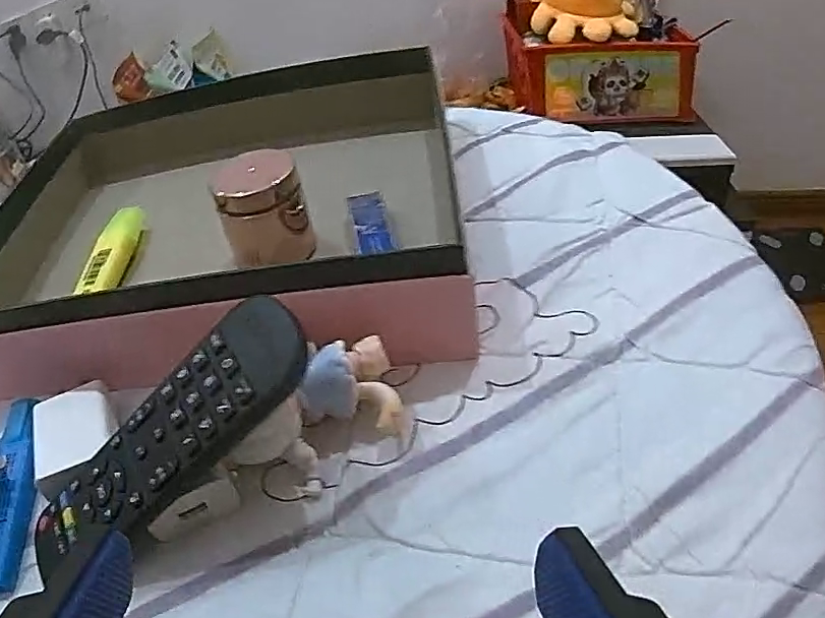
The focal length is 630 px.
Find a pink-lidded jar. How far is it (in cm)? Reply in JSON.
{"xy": [259, 201], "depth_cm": 29.8}
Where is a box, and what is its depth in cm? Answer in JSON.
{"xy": [361, 124], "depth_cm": 42.4}
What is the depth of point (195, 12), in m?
1.074
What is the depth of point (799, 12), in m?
0.906
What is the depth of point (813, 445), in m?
0.195
